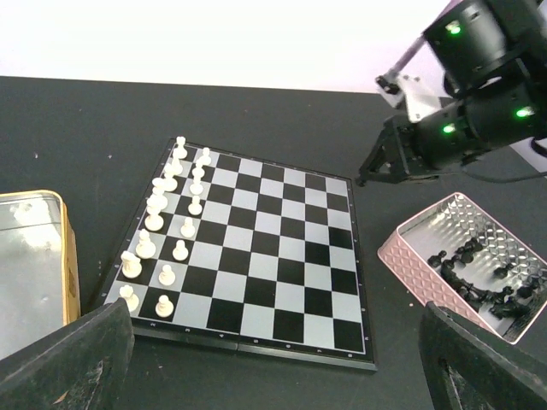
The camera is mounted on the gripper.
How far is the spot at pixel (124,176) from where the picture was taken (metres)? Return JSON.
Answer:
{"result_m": 0.432}
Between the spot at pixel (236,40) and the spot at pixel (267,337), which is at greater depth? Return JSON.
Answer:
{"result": "spot at pixel (236,40)"}
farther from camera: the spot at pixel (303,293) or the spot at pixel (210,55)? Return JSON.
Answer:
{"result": "spot at pixel (210,55)"}
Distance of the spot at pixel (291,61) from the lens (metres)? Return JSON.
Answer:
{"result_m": 0.675}
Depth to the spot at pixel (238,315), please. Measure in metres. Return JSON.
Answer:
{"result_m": 0.330}
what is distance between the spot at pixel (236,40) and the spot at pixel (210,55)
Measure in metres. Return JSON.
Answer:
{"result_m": 0.054}
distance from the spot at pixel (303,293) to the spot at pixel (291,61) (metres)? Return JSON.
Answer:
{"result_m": 0.497}
